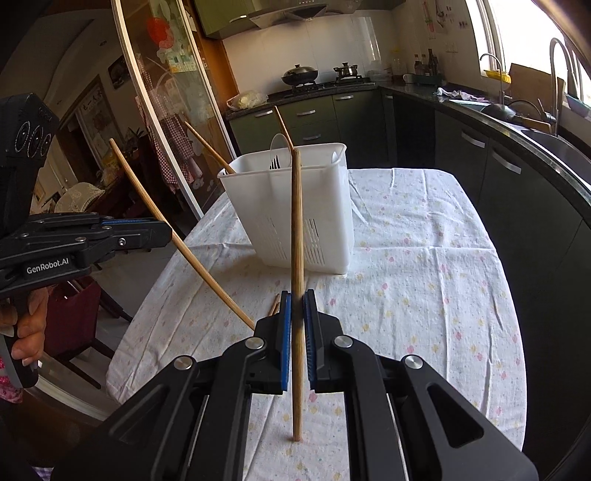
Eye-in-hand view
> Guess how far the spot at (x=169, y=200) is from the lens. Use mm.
1750 millimeters
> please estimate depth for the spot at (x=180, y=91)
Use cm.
108.0 centimeters
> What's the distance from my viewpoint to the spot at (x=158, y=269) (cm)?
165.5 centimeters
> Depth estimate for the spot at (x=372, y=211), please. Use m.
0.381 meters
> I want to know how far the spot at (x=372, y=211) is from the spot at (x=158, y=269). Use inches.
71.4 inches
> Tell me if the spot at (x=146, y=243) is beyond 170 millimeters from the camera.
no
